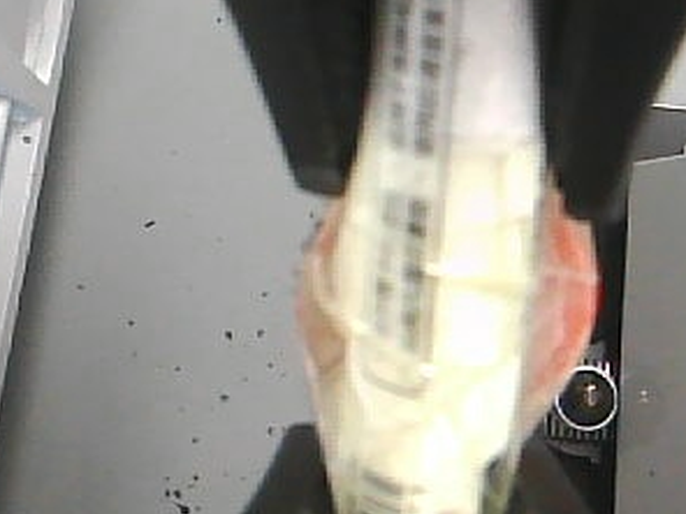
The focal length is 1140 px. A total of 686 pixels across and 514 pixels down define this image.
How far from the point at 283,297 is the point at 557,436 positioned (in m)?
0.302

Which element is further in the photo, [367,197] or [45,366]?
[45,366]

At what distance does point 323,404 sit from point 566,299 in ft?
0.070

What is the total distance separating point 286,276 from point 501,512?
974 millimetres

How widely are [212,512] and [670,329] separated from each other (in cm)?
46.2

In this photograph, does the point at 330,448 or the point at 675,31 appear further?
the point at 330,448

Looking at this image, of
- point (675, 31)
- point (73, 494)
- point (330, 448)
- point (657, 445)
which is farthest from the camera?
point (73, 494)

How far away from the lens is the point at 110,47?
3.637 feet

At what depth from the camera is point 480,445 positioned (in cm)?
8.7

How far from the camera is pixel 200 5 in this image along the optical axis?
1111 mm

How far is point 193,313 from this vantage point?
106.4 centimetres

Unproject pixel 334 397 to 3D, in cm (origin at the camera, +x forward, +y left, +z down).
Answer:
(9.1, 0.1, 1.1)

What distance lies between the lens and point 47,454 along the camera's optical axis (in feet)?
3.445

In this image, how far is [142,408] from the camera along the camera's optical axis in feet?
3.454

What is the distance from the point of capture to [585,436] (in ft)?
2.850

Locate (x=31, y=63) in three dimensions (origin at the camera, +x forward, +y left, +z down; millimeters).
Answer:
(660, 177, -111)

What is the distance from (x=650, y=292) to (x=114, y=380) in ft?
1.631

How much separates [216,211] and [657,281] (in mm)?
439

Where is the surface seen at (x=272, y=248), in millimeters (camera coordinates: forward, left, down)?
(1072, 66, -8)

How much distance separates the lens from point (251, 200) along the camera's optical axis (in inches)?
42.50

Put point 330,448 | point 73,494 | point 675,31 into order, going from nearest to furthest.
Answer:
1. point 675,31
2. point 330,448
3. point 73,494

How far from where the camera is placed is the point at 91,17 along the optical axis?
3.655ft

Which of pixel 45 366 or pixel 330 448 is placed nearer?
pixel 330 448
